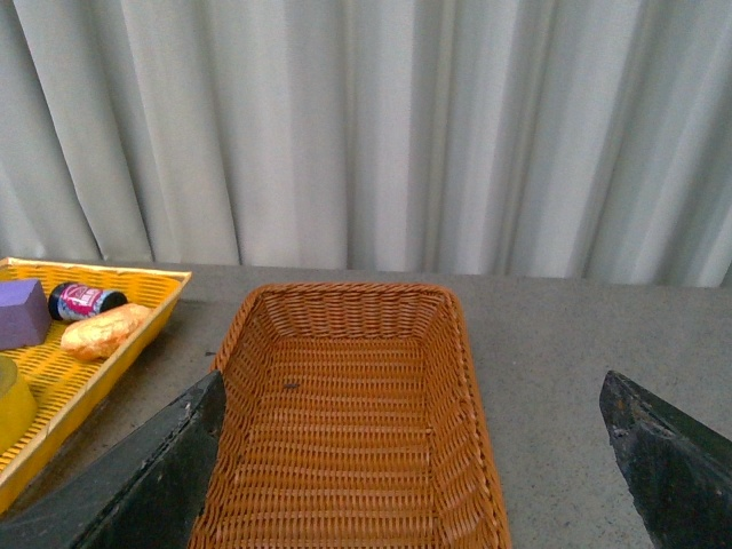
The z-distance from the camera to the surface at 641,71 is 0.59 m.
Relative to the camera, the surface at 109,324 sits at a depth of 0.50 m.
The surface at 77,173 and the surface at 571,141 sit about 0.69 m from each other.
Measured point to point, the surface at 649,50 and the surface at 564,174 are 0.18 m apart.
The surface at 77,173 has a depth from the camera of 0.65 m.
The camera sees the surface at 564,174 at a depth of 0.63 m.
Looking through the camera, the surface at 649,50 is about 0.58 m away.
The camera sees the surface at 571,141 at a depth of 0.61 m.
